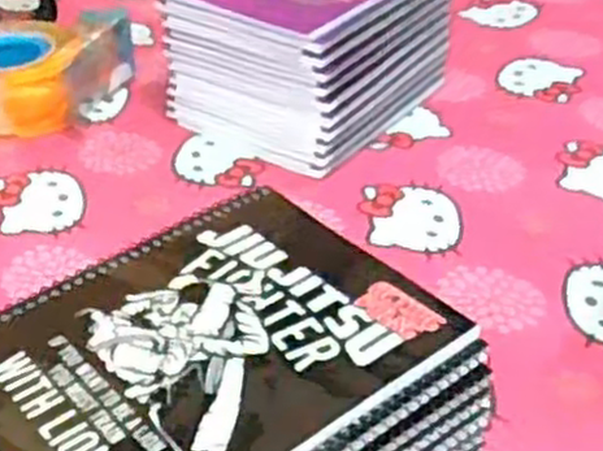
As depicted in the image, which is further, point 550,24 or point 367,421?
point 550,24

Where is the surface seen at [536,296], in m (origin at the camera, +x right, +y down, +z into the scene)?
(0.151, 0.046, 0.599)

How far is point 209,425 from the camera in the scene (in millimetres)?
356

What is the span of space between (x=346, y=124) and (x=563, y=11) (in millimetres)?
392

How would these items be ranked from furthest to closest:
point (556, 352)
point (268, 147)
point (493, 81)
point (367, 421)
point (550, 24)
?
point (550, 24)
point (493, 81)
point (268, 147)
point (556, 352)
point (367, 421)

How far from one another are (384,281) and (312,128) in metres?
0.269

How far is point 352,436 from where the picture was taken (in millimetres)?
361

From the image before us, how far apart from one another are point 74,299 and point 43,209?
0.268 m

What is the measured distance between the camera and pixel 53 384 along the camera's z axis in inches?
14.68

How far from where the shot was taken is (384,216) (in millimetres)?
667

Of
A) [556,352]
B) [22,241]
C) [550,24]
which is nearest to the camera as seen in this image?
[556,352]

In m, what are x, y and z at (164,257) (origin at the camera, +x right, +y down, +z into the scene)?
(-0.067, 0.016, 0.441)

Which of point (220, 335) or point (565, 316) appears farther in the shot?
point (565, 316)

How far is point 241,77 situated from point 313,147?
8.1 centimetres

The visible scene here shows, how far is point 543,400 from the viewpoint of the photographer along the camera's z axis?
0.530 meters

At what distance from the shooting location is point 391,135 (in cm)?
75.8

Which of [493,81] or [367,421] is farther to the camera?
[493,81]

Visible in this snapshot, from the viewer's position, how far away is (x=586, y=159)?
2.407 feet

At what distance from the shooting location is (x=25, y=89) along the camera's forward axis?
739mm

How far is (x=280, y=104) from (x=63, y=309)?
32.2 cm

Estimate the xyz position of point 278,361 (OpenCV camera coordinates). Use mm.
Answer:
(-10, 58, 385)

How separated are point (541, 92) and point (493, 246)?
23.6 cm

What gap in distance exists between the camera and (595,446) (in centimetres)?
50.2
